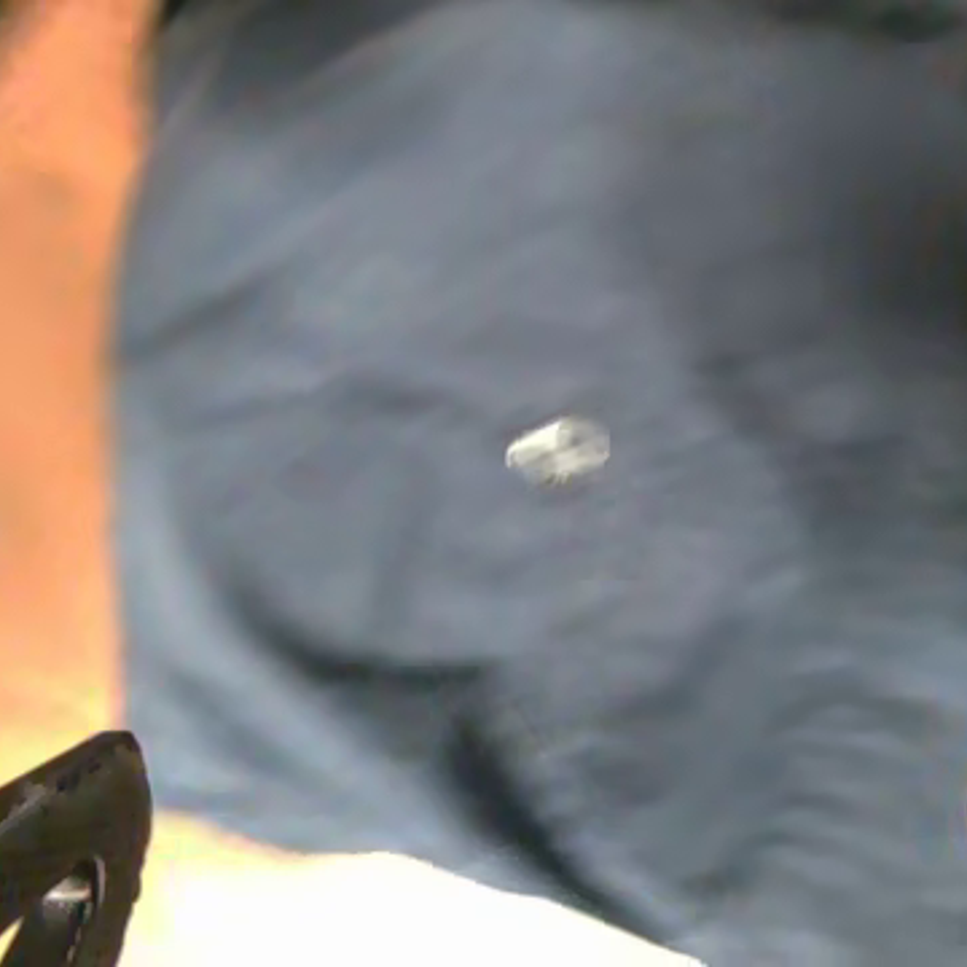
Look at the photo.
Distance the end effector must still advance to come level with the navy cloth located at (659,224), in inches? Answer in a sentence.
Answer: Along the gripper's pointing direction, the navy cloth located at (659,224) lies ahead of the fingertips by 6.7in.
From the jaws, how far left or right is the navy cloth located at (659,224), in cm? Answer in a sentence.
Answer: Taken left-right from the claw, the navy cloth located at (659,224) is located 2.7cm to the right.
